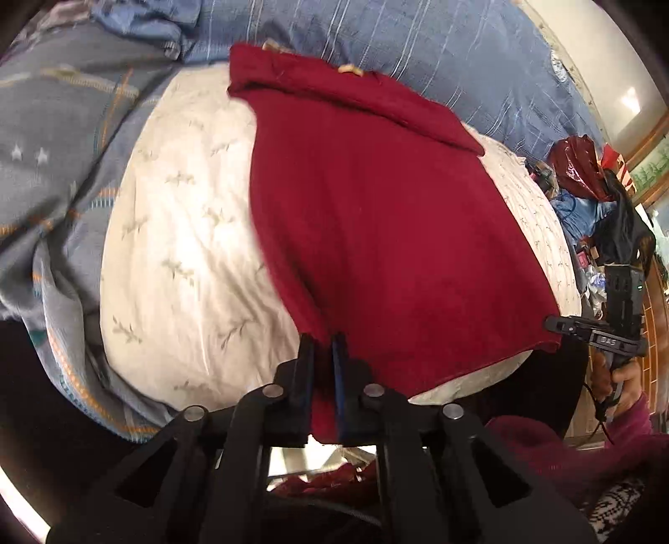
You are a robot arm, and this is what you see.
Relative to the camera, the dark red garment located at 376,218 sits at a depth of 19.0 cm.
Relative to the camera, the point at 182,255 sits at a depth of 14.2 cm.
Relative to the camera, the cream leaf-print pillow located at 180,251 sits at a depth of 14.3 cm.
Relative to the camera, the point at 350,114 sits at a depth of 25.2 cm.
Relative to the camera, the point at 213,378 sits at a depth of 12.4 cm.
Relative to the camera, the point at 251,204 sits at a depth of 16.3 cm.
